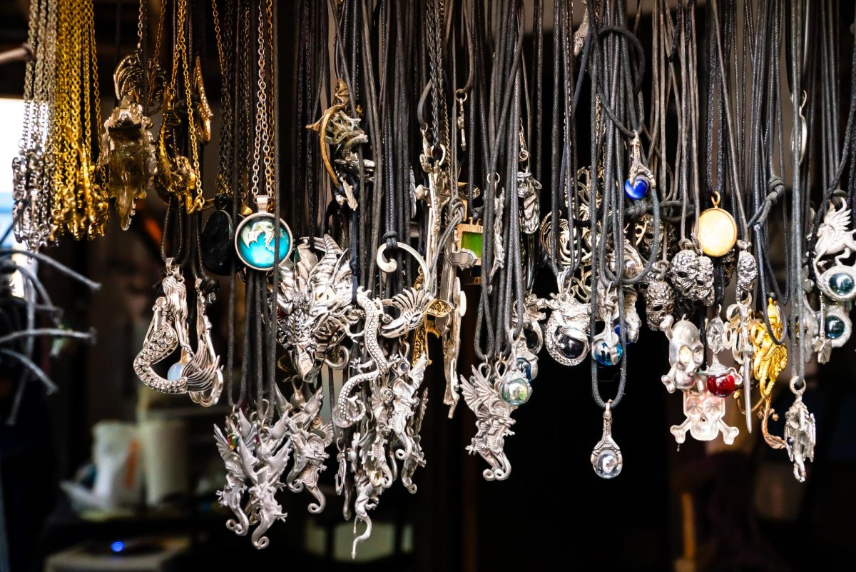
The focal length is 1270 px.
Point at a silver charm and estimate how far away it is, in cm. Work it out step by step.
Location: (313, 305)
Endpoints: (307, 378), (325, 235)
Span in the image = sqrt((325 - 307)**2 + (378 - 235)**2) = 144 px
True span ~ 6.2 cm
Distance from the camera = focal length * true span / span in the image = 1270 * 6.2 / 144 = 54.7 cm
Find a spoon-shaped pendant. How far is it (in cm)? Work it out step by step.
Location: (607, 450)
Endpoints: (607, 401), (607, 478)
Span in the image = 478 - 401 = 77 px
True span ~ 3.3 cm
Distance from the camera = focal length * true span / span in the image = 1270 * 3.3 / 77 = 54.4 cm
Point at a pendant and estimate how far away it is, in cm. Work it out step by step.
Location: (128, 143)
Endpoints: (125, 228), (131, 54)
Span in the image = sqrt((131 - 125)**2 + (228 - 54)**2) = 174 px
True span ~ 7.2 cm
Distance from the camera = focal length * true span / span in the image = 1270 * 7.2 / 174 = 52.6 cm
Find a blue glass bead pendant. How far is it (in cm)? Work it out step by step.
Location: (638, 173)
Endpoints: (636, 133), (638, 198)
Span in the image = sqrt((638 - 636)**2 + (198 - 133)**2) = 65 px
True span ~ 2.9 cm
Distance from the camera = focal length * true span / span in the image = 1270 * 2.9 / 65 = 56.7 cm
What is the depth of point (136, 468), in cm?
68.1
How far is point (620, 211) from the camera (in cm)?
55.4
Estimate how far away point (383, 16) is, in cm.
57.2
